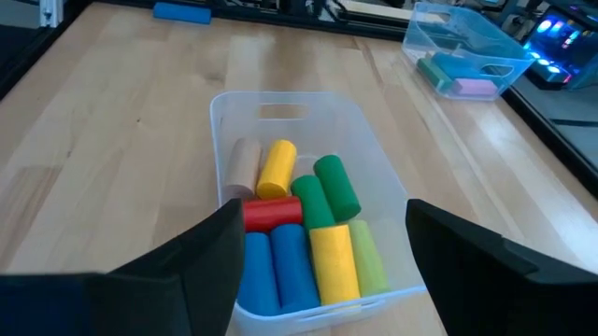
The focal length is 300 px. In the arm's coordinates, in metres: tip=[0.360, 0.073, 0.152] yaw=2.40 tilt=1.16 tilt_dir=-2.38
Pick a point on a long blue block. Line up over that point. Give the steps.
Long blue block: pixel (258, 293)
Where the gripper would land: (293, 313)
Offset right in the image: about -0.021 m
Offset up in the image: about 0.023 m
Image right, in the arm's axes = (cos(yaw), sin(yaw)) = (cos(2.40), sin(2.40)) = (-0.737, 0.675)
Image up, in the arm's axes = (-sin(yaw), cos(yaw)) = (-0.675, -0.737)
Move = offset right * image right + offset up * image up = -0.021 * (-0.737, 0.675) + 0.023 * (-0.675, -0.737) = (0.000, -0.031) m
Target = tip + move = (0.360, 0.073) + (0.000, -0.031) = (0.360, 0.042) m
Length of the move = sqrt(0.000^2 + (-0.031)^2) = 0.031 m
Lined up before the move (within 0.02 m)? 0.031 >= 0.02, so no
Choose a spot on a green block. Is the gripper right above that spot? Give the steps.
Green block: pixel (372, 279)
Where the gripper would land: (293, 313)
Offset right in the image: about 0.063 m
Offset up in the image: about 0.039 m
Image right, in the arm's axes = (cos(yaw), sin(yaw)) = (cos(2.40), sin(2.40)) = (-0.737, 0.675)
Image up, in the arm's axes = (-sin(yaw), cos(yaw)) = (-0.675, -0.737)
Move = offset right * image right + offset up * image up = 0.063 * (-0.737, 0.675) + 0.039 * (-0.675, -0.737) = (-0.073, 0.014) m
Target = tip + move = (0.360, 0.073) + (-0.073, 0.014) = (0.287, 0.087) m
Length of the move = sqrt((-0.073)^2 + 0.014^2) = 0.074 m
Lined up (within 0.02 m)? 0.074 >= 0.02, so no
